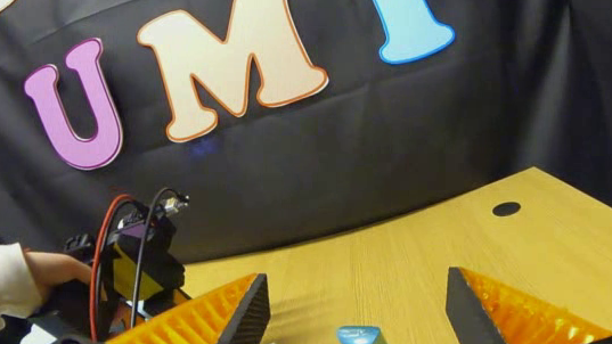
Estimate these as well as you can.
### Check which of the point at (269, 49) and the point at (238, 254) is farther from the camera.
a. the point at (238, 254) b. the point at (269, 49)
a.

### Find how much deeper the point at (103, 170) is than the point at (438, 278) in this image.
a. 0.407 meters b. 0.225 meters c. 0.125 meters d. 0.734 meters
b.

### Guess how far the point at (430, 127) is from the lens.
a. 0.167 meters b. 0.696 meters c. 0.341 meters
b.

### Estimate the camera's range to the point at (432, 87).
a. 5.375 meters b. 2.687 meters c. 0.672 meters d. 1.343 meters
c.

